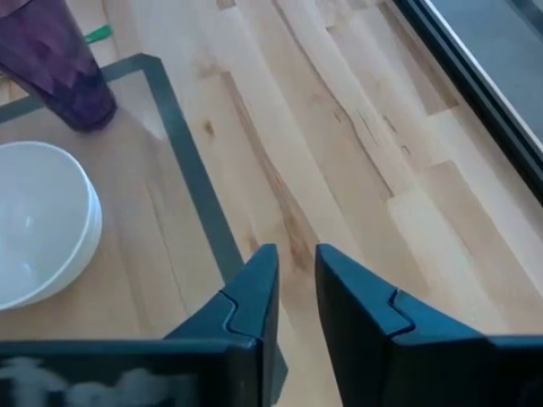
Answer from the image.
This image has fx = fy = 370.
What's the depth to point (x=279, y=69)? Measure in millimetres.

about 435 mm

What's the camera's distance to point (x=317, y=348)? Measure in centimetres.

about 32.5 cm

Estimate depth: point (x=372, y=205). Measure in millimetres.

about 369 mm

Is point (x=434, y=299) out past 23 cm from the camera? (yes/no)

yes

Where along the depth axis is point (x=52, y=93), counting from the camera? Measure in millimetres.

about 340 mm

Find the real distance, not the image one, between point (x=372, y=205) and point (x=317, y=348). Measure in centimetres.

about 14.7 cm

